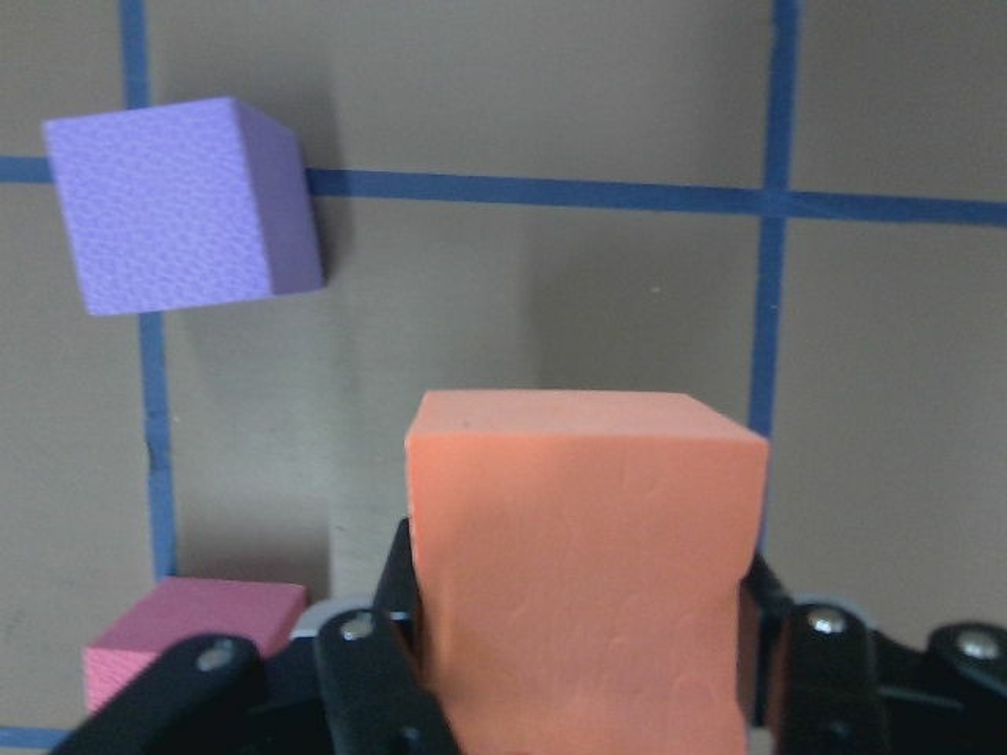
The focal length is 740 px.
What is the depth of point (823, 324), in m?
0.286
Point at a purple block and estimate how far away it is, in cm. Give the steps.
Location: (183, 197)
Endpoints: (65, 221), (306, 189)
Apparent size = √((306 - 65)² + (221 - 189)²) = 243 px
Physical size ≈ 7.9 cm
Depth = focal length · physical size / apparent size = 740 · 7.9 / 243 = 24.1 cm
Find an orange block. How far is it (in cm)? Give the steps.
Location: (586, 519)
Endpoints: (417, 572), (743, 572)
Apparent size = 743 - 417 = 326 px
Physical size ≈ 5.7 cm
Depth = focal length · physical size / apparent size = 740 · 5.7 / 326 = 12.9 cm
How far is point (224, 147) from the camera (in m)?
0.216
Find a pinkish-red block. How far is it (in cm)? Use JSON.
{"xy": [186, 606], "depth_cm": 28.2}
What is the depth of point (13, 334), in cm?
29.5
